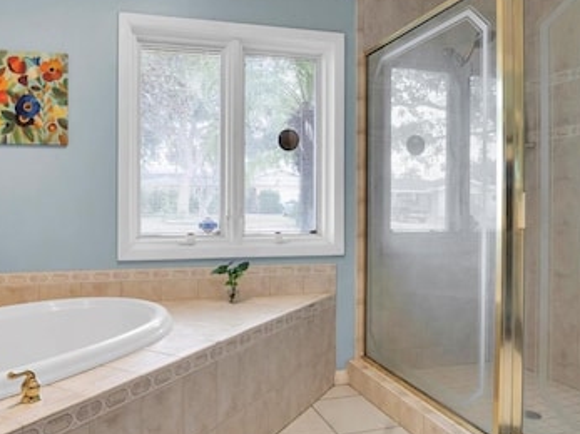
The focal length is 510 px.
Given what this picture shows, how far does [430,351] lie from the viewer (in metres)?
2.54

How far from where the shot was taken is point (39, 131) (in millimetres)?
2470

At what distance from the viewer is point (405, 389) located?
104 inches

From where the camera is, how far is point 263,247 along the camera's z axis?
291 cm

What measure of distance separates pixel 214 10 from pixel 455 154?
1486mm

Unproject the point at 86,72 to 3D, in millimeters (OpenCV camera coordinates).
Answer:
(-1050, -744, 2538)

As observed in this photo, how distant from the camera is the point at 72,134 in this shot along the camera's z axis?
2531 millimetres

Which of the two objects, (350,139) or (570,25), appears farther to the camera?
(350,139)

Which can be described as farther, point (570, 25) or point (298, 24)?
point (298, 24)

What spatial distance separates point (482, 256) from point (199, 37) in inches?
71.3

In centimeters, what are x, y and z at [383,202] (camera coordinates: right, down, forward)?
(52, -9, 292)

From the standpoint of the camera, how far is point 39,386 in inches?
55.8

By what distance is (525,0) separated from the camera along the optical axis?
6.40ft

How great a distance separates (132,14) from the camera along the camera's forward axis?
2.59 meters

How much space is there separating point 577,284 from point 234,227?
5.39ft

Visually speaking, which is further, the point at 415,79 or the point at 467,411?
the point at 415,79

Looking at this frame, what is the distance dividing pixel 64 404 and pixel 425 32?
2219 mm

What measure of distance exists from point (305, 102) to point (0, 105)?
5.40 feet

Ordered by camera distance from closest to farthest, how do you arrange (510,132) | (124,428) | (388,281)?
(124,428) → (510,132) → (388,281)

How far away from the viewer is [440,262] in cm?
251

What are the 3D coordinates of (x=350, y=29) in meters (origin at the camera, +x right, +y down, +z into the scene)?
(0.35, -1.11, 3.01)

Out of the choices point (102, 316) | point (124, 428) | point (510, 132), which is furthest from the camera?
point (102, 316)

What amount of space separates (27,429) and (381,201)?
2.14m
